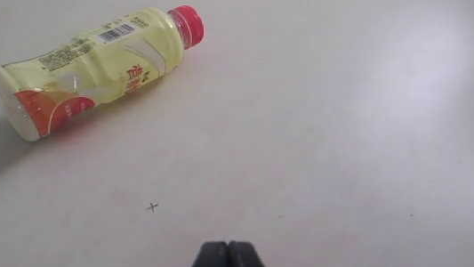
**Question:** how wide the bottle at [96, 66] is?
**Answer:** It measures about 6.0 centimeters.

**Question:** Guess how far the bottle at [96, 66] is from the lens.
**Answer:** 36.9 centimeters.

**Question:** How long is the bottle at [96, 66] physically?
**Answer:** Probably 20.3 centimeters.

